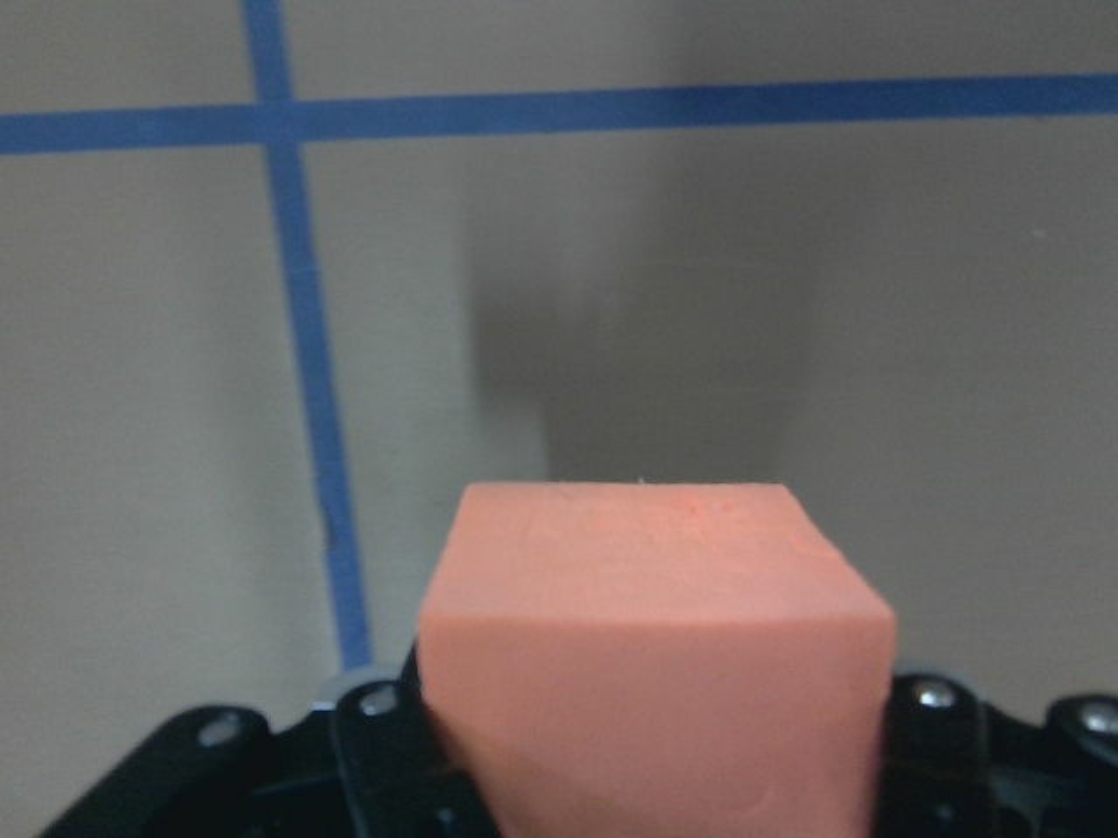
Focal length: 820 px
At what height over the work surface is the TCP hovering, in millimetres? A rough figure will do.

82 mm

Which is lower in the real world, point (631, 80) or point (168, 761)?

point (631, 80)

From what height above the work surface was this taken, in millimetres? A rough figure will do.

226 mm

